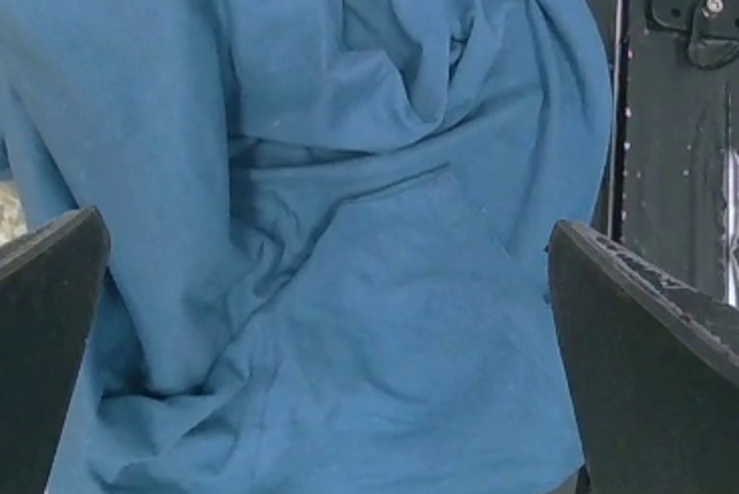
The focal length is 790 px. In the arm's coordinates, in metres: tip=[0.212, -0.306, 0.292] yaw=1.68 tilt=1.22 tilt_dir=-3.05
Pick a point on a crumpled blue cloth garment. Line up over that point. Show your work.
Crumpled blue cloth garment: pixel (240, 77)
Going straight down, the gripper lands at: (314, 346)
Gap right in the picture ≈ -0.041 m
Gap up in the picture ≈ 0.125 m
Picture right, in the arm's axes = (cos(yaw), sin(yaw)) = (cos(1.68), sin(1.68)) = (-0.109, 0.994)
Picture up, in the arm's axes = (-sin(yaw), cos(yaw)) = (-0.994, -0.109)
Move = gap right × picture right + gap up × picture up = -0.041 × (-0.109, 0.994) + 0.125 × (-0.994, -0.109) = (-0.120, -0.054) m
Goal = tip + move = (0.212, -0.306) + (-0.120, -0.054) = (0.092, -0.360) m
Distance to move = √((-0.120)² + (-0.054)²) = 0.132 m
Lined up already (within 0.02 m)? 0.132 ≥ 0.02, so no
